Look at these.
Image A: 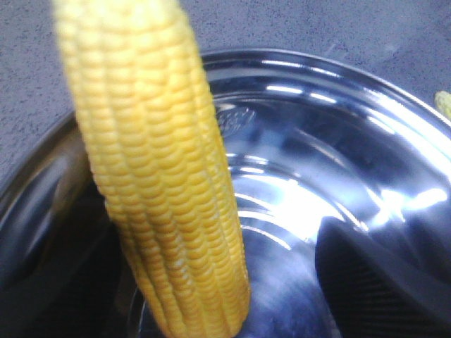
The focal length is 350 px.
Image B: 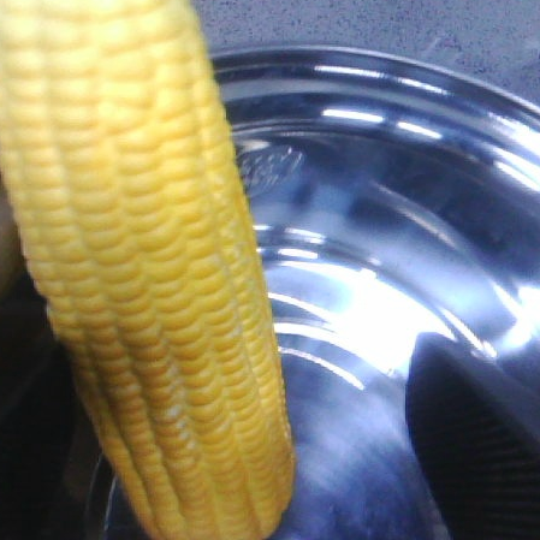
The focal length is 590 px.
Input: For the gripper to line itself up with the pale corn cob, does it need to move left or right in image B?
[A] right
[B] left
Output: B
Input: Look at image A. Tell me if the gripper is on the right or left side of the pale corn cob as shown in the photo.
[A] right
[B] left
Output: A
